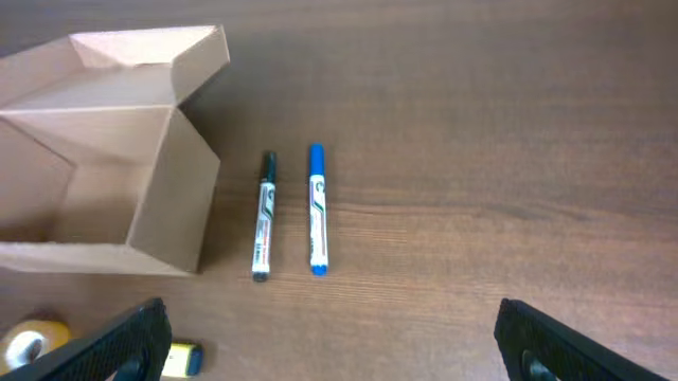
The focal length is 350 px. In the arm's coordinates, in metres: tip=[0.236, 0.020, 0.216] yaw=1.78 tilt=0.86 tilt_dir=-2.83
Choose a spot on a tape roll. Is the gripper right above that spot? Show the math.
Tape roll: pixel (36, 337)
Where the gripper would land: (366, 336)
Error right in the picture ≈ -0.312 m
Error up in the picture ≈ -0.004 m
Picture right, in the arm's axes = (cos(yaw), sin(yaw)) = (cos(1.78), sin(1.78)) = (-0.208, 0.978)
Picture up, in the arm's axes = (-sin(yaw), cos(yaw)) = (-0.978, -0.208)
Move = error right × picture right + error up × picture up = -0.312 × (-0.208, 0.978) + (-0.004) × (-0.978, -0.208) = (0.069, -0.304) m
New position = tip + move = (0.236, 0.020) + (0.069, -0.304) = (0.305, -0.284) m
Distance to move = √(0.069² + (-0.304)²) = 0.312 m
Lined up (within 0.02 m)? 0.312 ≥ 0.02, so no
